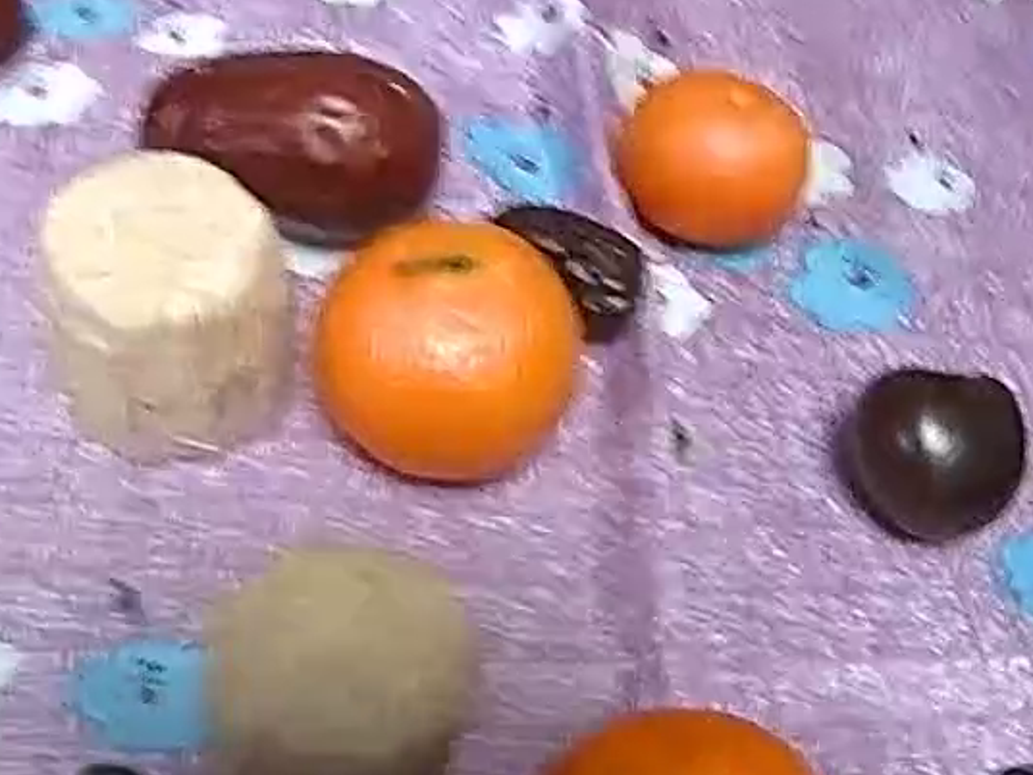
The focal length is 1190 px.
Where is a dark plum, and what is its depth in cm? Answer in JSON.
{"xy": [935, 454], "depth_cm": 16.5}
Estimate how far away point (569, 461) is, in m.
0.172
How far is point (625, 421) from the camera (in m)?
0.179
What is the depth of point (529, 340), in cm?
15.2
